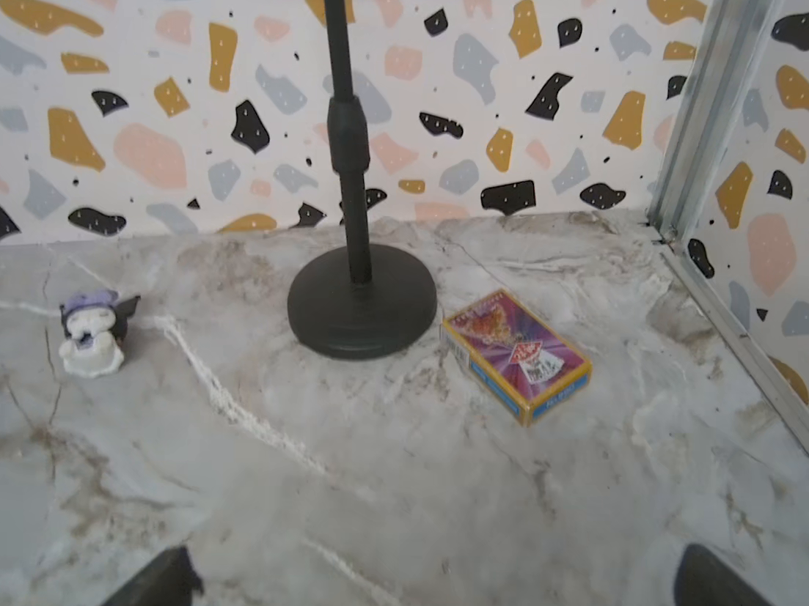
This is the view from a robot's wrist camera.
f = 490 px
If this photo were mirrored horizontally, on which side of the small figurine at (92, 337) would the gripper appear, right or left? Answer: Left
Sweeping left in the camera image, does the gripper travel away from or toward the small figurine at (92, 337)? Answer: Toward
